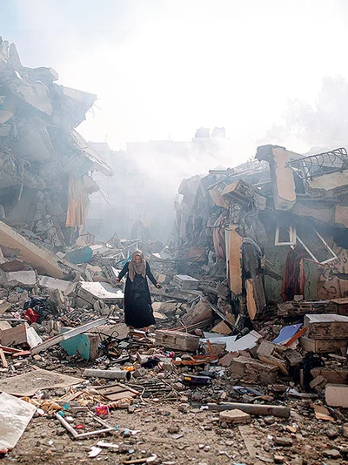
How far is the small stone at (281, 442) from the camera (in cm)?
342.2
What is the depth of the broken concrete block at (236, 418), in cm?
387.9
